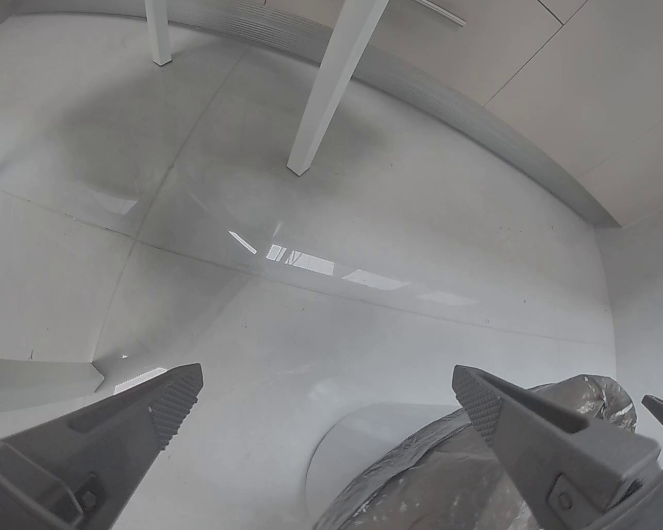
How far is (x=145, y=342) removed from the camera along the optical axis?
24.2cm

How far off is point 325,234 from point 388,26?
14.35 inches

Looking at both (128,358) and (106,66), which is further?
(106,66)

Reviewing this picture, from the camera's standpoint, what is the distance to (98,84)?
0.934ft

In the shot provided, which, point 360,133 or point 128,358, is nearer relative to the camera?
point 128,358

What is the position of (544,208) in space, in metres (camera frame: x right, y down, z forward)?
(0.611, -0.148, 0.630)

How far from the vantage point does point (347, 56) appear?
7.62 inches

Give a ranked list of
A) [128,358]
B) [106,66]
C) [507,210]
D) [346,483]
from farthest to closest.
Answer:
[507,210], [106,66], [346,483], [128,358]

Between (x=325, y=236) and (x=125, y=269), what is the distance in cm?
25.0

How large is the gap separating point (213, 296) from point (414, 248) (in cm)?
29.3

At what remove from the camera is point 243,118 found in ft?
1.191

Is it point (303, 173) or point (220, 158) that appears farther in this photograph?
point (303, 173)

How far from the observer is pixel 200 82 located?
35.5 cm

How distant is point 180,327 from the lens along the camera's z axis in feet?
0.854

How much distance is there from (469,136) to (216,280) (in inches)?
25.91

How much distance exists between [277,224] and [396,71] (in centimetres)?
41.9

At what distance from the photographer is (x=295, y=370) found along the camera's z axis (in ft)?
0.959

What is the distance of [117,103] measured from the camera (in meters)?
0.291

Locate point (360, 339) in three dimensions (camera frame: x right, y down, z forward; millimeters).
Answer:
(37, 93, 331)

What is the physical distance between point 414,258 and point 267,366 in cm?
25.8

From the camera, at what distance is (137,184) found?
0.280 m

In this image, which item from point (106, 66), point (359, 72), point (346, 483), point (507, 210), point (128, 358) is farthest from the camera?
point (507, 210)

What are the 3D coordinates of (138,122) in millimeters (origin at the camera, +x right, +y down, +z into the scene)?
(-281, -202, 299)
